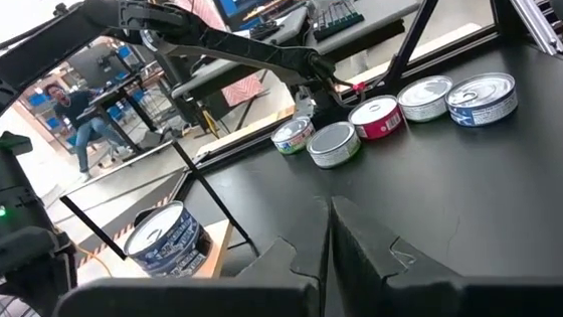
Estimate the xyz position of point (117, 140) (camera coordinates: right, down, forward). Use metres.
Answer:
(-2.211, -0.246, 4.500)

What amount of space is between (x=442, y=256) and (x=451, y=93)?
0.862 feet

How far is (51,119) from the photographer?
4.268m

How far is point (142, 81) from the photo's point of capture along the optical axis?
13.964ft

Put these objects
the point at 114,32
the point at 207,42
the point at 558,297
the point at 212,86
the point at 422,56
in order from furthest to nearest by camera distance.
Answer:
1. the point at 212,86
2. the point at 422,56
3. the point at 207,42
4. the point at 114,32
5. the point at 558,297

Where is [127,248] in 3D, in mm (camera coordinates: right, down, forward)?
(-187, 109, 406)

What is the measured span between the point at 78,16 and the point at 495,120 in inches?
20.83

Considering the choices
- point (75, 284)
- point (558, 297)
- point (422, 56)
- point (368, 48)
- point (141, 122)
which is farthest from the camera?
point (141, 122)

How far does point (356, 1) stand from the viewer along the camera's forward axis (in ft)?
3.980

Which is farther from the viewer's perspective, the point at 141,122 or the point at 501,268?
the point at 141,122

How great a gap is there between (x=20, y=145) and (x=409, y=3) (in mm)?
900

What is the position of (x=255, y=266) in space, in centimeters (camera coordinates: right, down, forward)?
(-0.5, 2.0, 6.3)

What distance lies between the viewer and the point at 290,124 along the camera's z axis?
66.4cm

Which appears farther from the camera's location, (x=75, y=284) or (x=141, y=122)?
(x=141, y=122)

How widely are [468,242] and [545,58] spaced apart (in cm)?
35.6

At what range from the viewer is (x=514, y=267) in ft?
0.854

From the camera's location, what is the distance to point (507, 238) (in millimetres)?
282

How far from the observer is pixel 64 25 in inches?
15.12

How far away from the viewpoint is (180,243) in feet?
1.275

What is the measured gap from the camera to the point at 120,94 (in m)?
4.089

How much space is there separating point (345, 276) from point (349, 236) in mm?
12

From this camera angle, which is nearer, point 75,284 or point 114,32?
point 75,284

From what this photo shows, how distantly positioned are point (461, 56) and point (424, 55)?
0.077m
